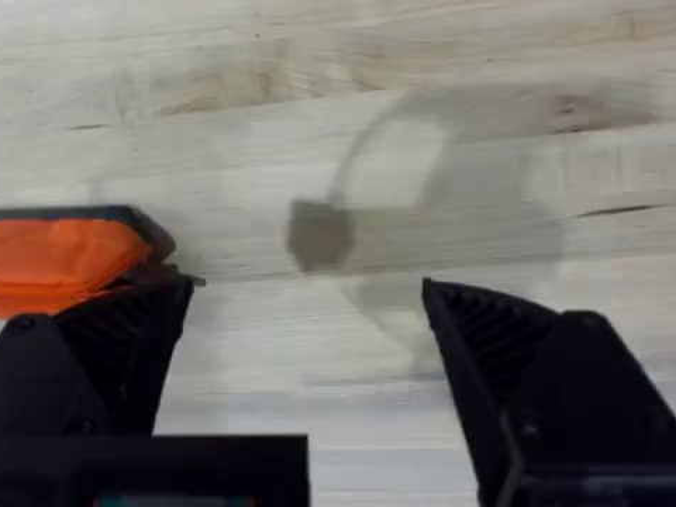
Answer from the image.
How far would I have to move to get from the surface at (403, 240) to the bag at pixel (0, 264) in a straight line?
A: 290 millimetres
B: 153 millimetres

A

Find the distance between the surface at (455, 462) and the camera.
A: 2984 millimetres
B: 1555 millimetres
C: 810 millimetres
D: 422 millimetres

D

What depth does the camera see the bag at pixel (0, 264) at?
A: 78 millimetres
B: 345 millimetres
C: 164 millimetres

B

